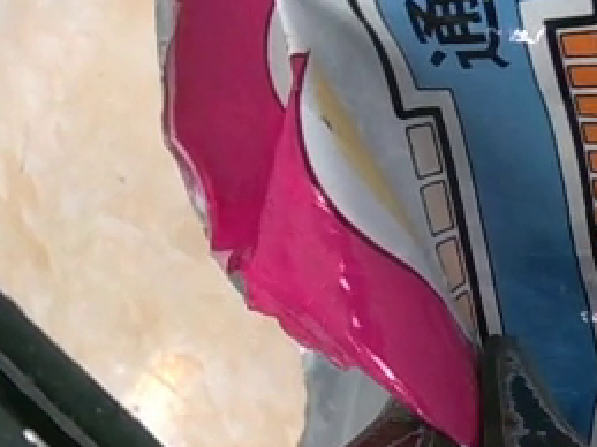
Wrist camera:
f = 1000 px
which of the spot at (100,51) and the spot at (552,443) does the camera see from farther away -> When the spot at (100,51) and the spot at (552,443) are compared by camera distance, the farther is the spot at (100,51).
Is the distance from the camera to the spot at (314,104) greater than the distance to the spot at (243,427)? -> nope
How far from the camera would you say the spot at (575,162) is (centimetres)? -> The distance between the lens and the spot at (575,162) is 12.2 cm.
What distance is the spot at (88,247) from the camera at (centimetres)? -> The range from the camera to the spot at (88,247) is 41.2 cm.
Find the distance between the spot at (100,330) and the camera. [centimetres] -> The spot at (100,330) appears at a camera distance of 41.6 cm.
